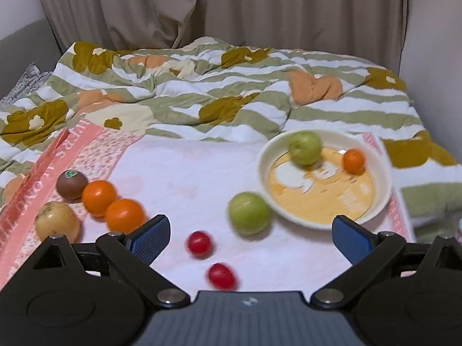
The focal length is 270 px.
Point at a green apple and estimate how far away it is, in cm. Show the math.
Position in the image: (248, 211)
Edges: (236, 195), (260, 231)
Size in pixels = √((260 - 236)² + (231 - 195)²) = 43 px
Real size ≈ 5.4 cm
Depth = focal length · real size / size in pixels = 270 · 5.4 / 43 = 33.9 cm
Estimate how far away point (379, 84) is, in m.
0.999
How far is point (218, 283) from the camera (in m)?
0.273
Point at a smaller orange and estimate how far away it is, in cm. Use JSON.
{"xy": [123, 214], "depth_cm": 31.4}
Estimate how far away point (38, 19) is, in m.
1.165
